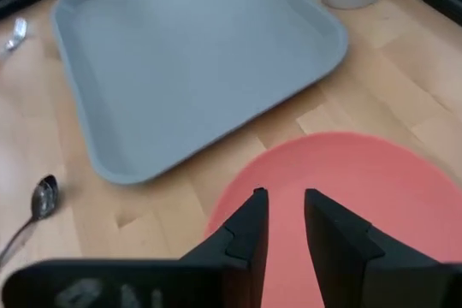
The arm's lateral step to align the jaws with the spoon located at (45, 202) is 26 cm left.
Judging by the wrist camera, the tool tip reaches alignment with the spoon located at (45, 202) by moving down.
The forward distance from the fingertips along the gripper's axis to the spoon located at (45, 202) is 19 cm.
